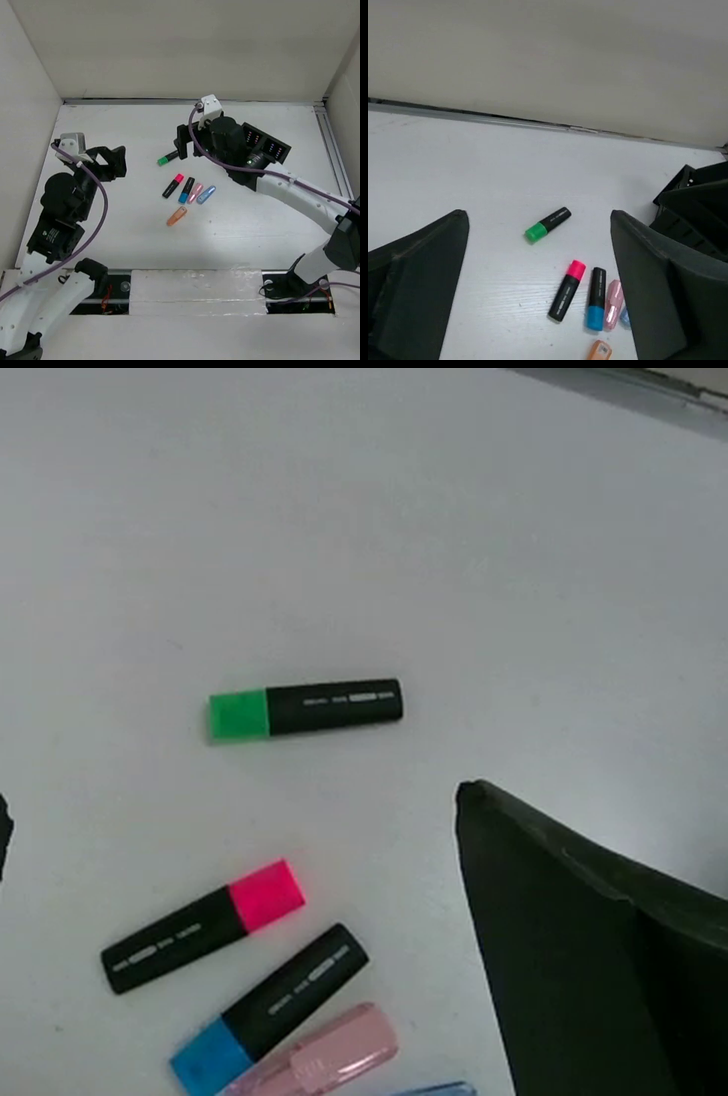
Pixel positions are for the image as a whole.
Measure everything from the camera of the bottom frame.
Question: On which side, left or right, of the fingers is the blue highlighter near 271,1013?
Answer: right

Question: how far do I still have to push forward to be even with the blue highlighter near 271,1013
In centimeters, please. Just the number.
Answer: 4

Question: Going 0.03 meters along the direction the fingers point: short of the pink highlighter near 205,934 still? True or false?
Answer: true

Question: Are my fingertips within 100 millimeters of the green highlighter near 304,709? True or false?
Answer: false

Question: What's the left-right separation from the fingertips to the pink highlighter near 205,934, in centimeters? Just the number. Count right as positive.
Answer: -2

